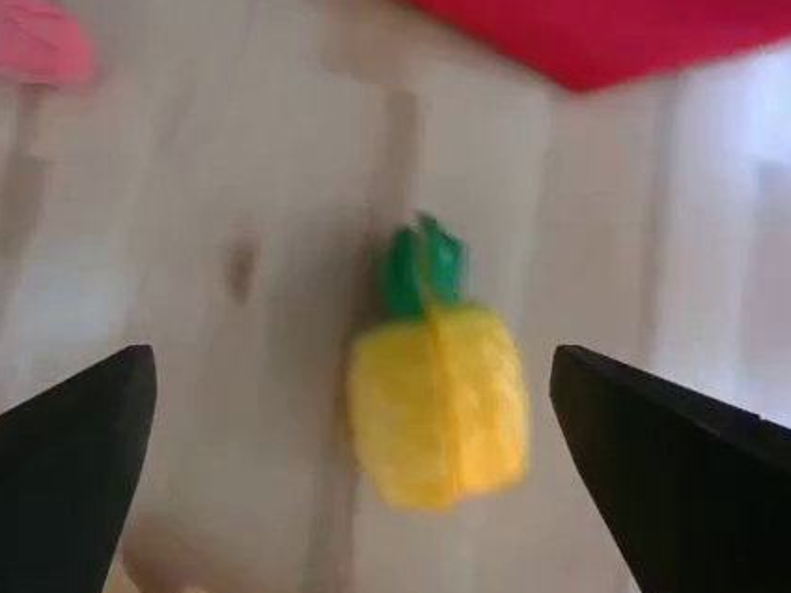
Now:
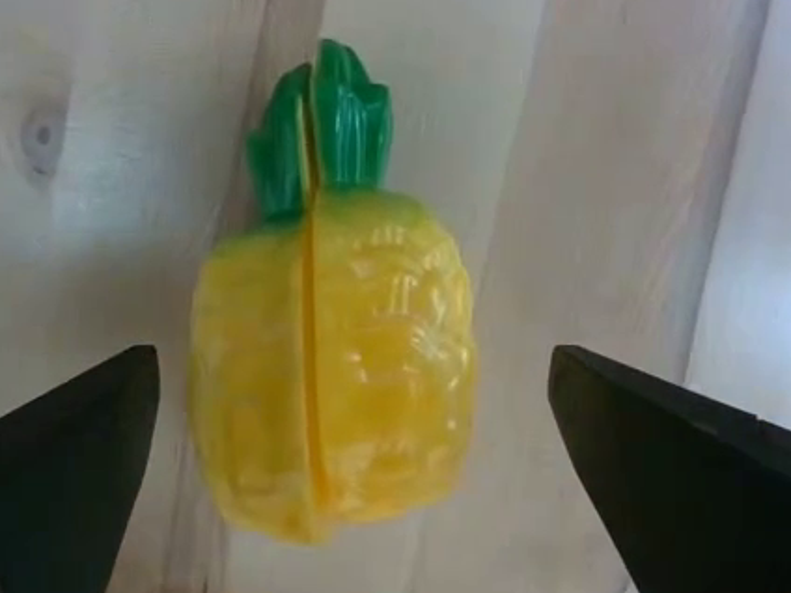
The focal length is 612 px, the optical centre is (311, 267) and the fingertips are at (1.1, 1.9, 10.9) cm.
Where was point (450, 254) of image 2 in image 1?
[506, 333]
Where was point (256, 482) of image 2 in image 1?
[409, 464]
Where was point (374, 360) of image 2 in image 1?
[481, 395]
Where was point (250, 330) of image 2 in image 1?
[398, 376]
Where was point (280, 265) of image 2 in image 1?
[419, 342]
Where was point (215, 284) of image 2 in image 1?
[369, 350]
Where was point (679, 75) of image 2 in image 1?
[620, 220]
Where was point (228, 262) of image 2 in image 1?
[380, 338]
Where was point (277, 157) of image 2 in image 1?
[403, 280]
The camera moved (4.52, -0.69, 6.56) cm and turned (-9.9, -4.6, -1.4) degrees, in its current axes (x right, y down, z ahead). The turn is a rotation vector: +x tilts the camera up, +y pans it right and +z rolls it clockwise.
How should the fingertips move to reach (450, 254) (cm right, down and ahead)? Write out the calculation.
Match in image 1: (506, 333)
Lens distortion: small
With the camera's turn undone = (506, 333) rotated by (9.9, 4.6, 1.4) degrees = (560, 233)
Shift in x = 560 - 450 = 110 px
Pixels from centre = 560 - 311 = 249 px
Depth = (focal length · move right - pixels from centre · move ahead) / shift = (612 · 4.52 - 249 · 6.56) / 110 = (2766.24 - 1633.44) / 110 = 1132.8 / 110 = 10.3 cm
Right of the camera = (x - centre x) · depth / focal length = (450 - 311) · 10.3 / 612 = 2.3 cm
Down from the camera = (y - centre y) · depth / focal length = (254 - 267) · 10.3 / 612 = -0.2 cm
From the fingertips = (right, down, depth) - fingertips = (2.3, -0.2, 10.3) - (1.1, 1.9, 10.9) = (1.2, -2.1, -0.6) cm
Between the fingers? no
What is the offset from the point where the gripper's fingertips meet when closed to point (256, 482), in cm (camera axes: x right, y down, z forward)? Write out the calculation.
Match in image 1: (409, 464)
Lens distortion: small
With the camera's turn undone = (409, 464) rotated by (9.9, 4.6, 1.4) degrees = (452, 357)
Shift in x = 452 - 256 = 196 px
Pixels from centre = 452 - 311 = 141 px
Depth = (focal length · move right - pixels from centre · move ahead) / shift = (612 · 4.52 - 141 · 6.56) / 196 = (2766.24 - 924.96) / 196 = 1841.28 / 196 = 9.4 cm
Right of the camera = (x - centre x) · depth / focal length = (256 - 311) · 9.4 / 612 = -0.8 cm
Down from the camera = (y - centre y) · depth / focal length = (482 - 267) · 9.4 / 612 = 3.3 cm
From the fingertips = (right, down, depth) - fingertips = (-0.8, 3.3, 9.4) - (1.1, 1.9, 10.9) = (-1.9, 1.4, -1.5) cm
Between the fingers? yes
